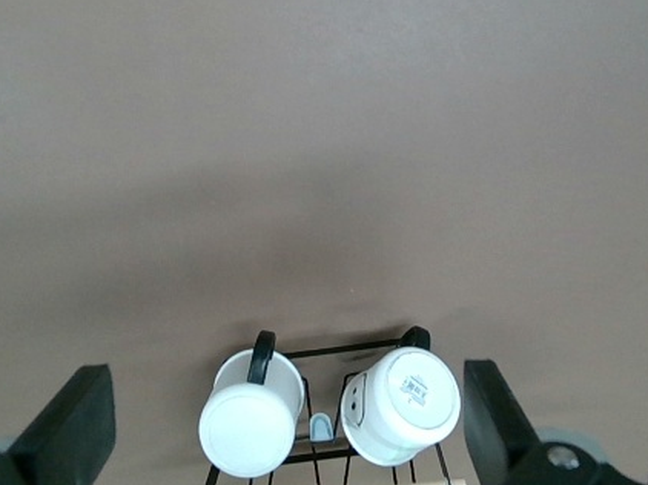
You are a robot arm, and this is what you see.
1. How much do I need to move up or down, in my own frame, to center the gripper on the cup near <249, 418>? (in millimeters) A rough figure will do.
down 212 mm
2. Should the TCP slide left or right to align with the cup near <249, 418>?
left
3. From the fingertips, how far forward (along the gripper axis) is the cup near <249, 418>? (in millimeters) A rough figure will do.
~337 mm
